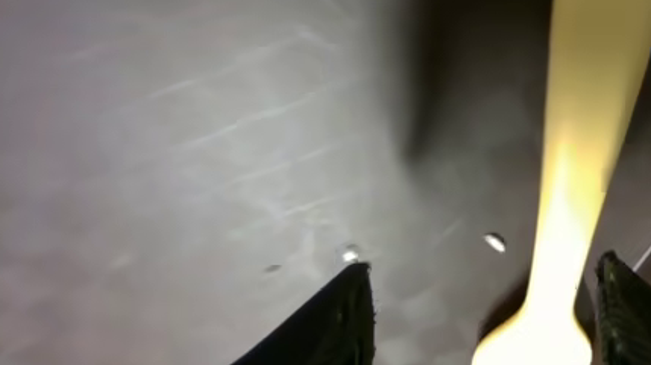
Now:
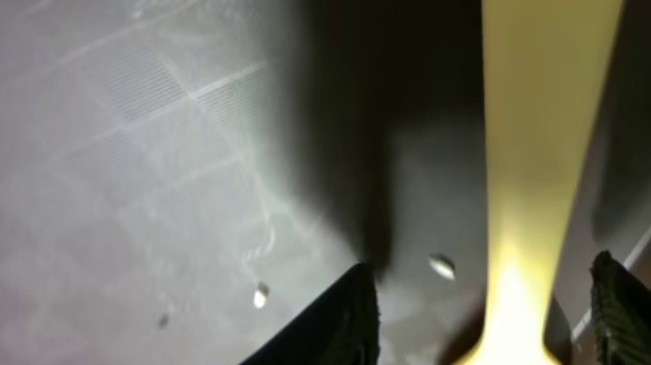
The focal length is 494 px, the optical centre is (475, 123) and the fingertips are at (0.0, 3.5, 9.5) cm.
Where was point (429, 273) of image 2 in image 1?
[483, 248]
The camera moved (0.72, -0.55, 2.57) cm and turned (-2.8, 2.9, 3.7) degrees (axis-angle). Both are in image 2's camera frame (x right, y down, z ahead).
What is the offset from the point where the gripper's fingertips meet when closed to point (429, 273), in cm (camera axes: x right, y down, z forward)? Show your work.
In image 1: (483, 248)
Lens distortion: small
With the camera's turn undone = (483, 248) rotated by (2.8, -2.9, -3.7) degrees = (465, 223)
Parallax in y = 223 - 273 = -50 px
Pixels from centre = 223 - 123 = 100 px
Depth = (focal length · move down - pixels from centre · move ahead) / parallax = (494 · (-0.55) - 100 · 2.57) / (-50) = (-271.7 - 257) / (-50) = -528.7 / (-50) = 10.6 cm
Right of the camera = (x - centre x) · depth / focal length = (429 - 475) · 10.6 / 494 = -1.0 cm
Down from the camera = (y - centre y) · depth / focal length = (273 - 123) · 10.6 / 494 = 3.2 cm
From the fingertips = (right, down, depth) - fingertips = (-1.0, 3.2, 10.6) - (0.0, 3.5, 9.5) = (-1.0, -0.3, 1.1) cm
Would closing now pinch that exact spot? maybe
